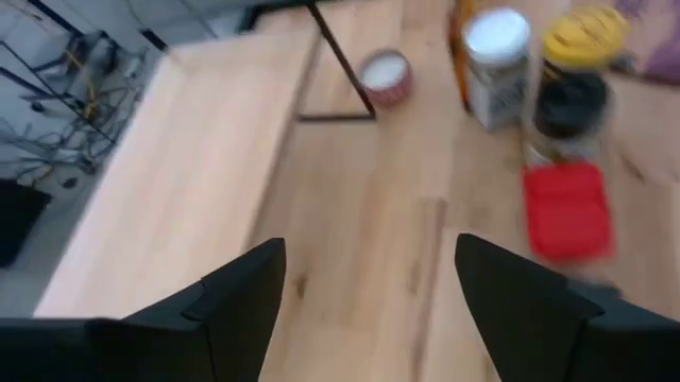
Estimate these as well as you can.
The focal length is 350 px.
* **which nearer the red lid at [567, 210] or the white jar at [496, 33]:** red lid
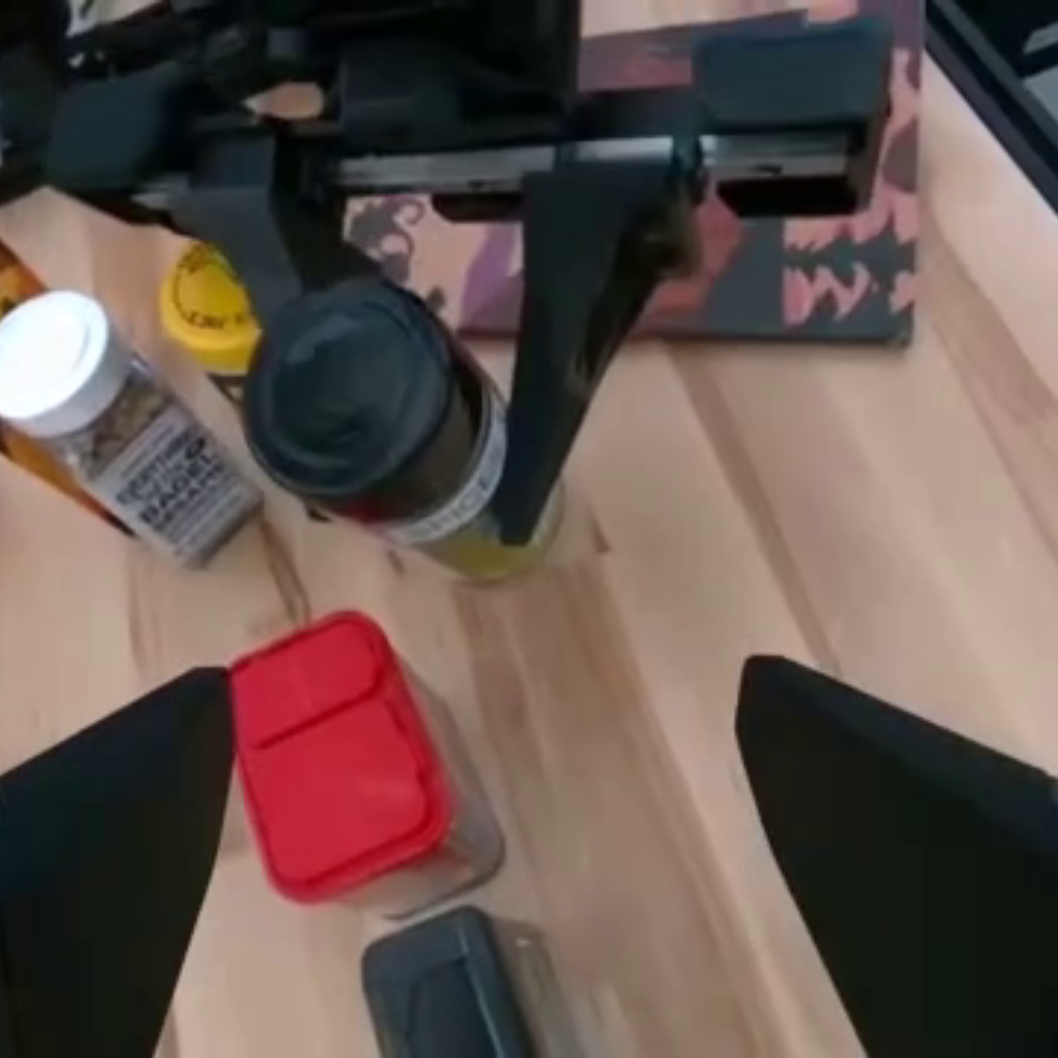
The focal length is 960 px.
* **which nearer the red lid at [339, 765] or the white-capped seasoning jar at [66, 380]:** red lid
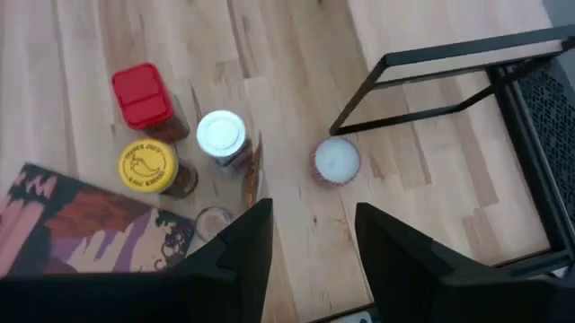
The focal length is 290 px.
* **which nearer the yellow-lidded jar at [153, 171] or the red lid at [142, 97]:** yellow-lidded jar
